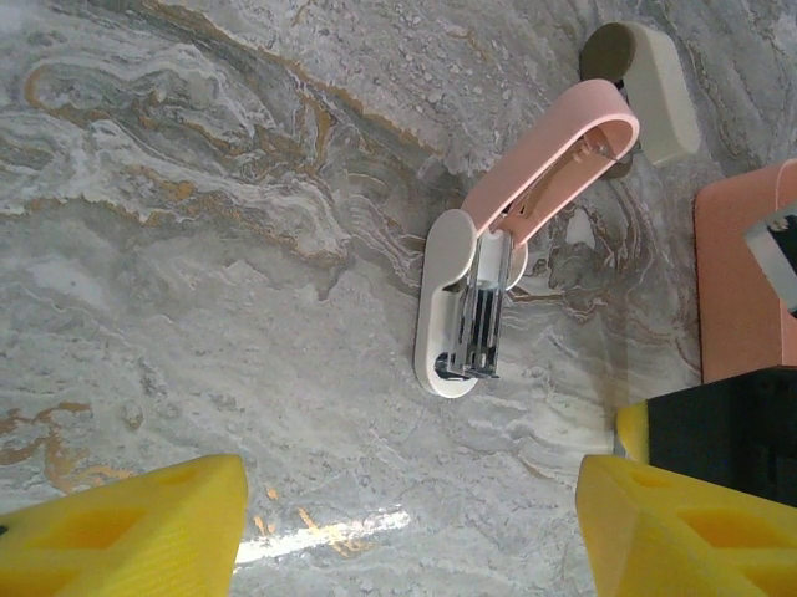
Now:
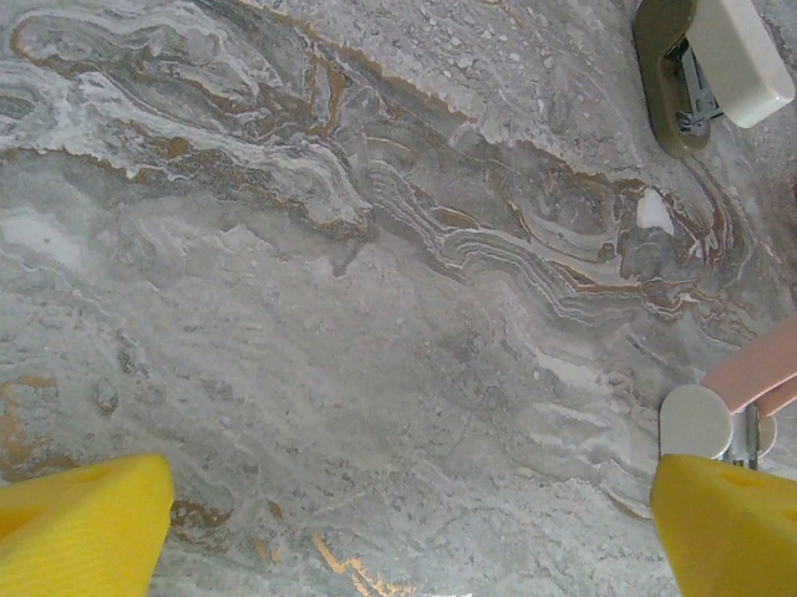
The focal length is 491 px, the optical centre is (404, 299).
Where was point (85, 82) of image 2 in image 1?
[97, 130]
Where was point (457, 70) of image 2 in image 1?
[428, 105]
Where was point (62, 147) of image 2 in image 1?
[81, 195]
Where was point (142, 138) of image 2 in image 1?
[152, 183]
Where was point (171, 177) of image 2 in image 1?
[179, 219]
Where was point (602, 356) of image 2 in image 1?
[528, 354]
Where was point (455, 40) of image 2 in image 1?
[427, 75]
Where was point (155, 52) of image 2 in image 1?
[160, 98]
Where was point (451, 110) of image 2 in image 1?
[421, 143]
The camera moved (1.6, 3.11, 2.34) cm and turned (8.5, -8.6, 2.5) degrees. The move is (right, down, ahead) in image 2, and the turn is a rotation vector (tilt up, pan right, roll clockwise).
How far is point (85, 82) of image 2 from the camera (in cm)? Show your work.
Match in image 1: (97, 130)
Lens distortion: small
Without the rotation = (97, 130) rotated by (-8.5, 8.6, -2.5) degrees = (195, 228)
Shift in y = 228 - 82 = 146 px
Pixels from centre = 228 - 299 = -71 px
Depth = (focal length * move down - pixels from centre * move ahead) / shift = (491 * 3.11 - (-71) * 2.34) / 146 = (1527.01 - (-166.14)) / 146 = 1693.15 / 146 = 11.6 cm
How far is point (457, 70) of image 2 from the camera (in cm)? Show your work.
Match in image 1: (428, 105)
Lens distortion: small
Without the rotation = (428, 105) rotated by (-8.5, 8.6, -2.5) degrees = (493, 180)
Shift in y = 180 - 70 = 110 px
Pixels from centre = 180 - 299 = -119 px
Depth = (focal length * move down - pixels from centre * move ahead) / shift = (491 * 3.11 - (-119) * 2.34) / 110 = (1527.01 - (-278.46)) / 110 = 1805.47 / 110 = 16.4 cm
